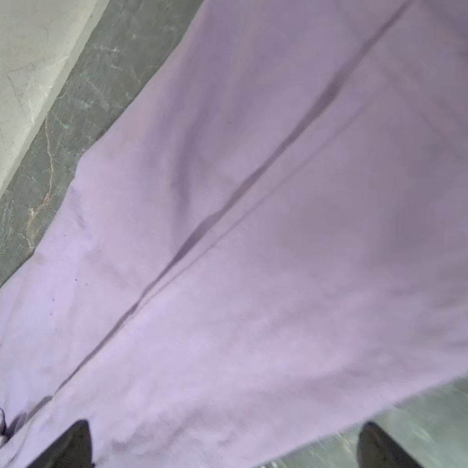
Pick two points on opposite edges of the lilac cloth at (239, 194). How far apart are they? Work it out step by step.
True size: about 22.0 cm
Endpoints: (178, 47), (338, 429)
Size in pixels = sqrt((338 - 178)^2 + (429 - 47)^2) = 414 px
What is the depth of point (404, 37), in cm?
13.2
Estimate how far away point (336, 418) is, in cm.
15.5
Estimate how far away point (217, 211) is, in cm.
18.0
